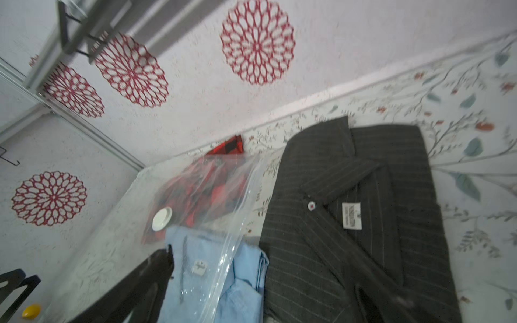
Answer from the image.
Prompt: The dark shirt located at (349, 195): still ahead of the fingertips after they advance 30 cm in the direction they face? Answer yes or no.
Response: no

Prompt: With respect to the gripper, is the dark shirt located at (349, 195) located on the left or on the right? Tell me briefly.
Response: My answer: right.

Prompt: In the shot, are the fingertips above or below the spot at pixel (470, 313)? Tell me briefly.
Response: The fingertips appear above the spot at pixel (470, 313) in the shot.

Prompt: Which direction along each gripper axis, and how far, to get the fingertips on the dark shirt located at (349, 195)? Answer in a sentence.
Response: The gripper should go 13.1 cm right, 7.0 cm down and 14.6 cm forward.

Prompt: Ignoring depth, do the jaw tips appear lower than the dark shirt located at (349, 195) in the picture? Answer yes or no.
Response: Yes.

